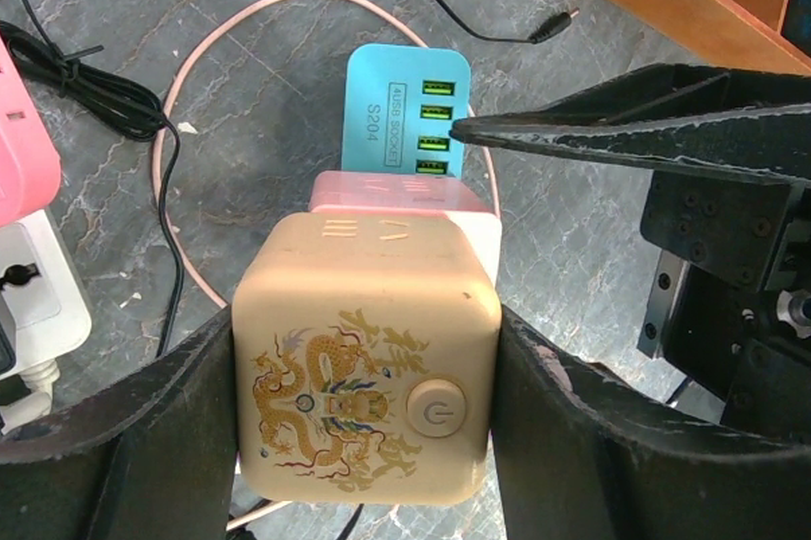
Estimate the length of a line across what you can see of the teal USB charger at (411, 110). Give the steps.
Actual size ~ 4.7 cm
Endpoints: (346, 106), (465, 114)
Size in pixels = sqrt((465 - 346)**2 + (114 - 106)**2) = 119 px
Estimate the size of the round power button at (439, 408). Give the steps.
Actual size ~ 1.2 cm
Endpoints: (408, 408), (464, 408)
Size in pixels = 464 - 408 = 56 px
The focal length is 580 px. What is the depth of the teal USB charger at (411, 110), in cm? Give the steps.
Distance from the camera = focal length * actual size / size in pixels = 580 * 4.7 / 119 = 22.9 cm
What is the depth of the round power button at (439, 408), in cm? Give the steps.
Distance from the camera = focal length * actual size / size in pixels = 580 * 1.2 / 56 = 12.4 cm
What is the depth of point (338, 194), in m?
0.180
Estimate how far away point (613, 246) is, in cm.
36.8
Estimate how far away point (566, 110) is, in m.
0.173
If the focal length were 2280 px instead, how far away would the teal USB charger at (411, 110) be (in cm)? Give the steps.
Distance from the camera = focal length * actual size / size in pixels = 2280 * 4.7 / 119 = 90.1 cm
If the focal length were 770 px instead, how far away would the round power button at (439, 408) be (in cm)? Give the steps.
Distance from the camera = focal length * actual size / size in pixels = 770 * 1.2 / 56 = 16.5 cm
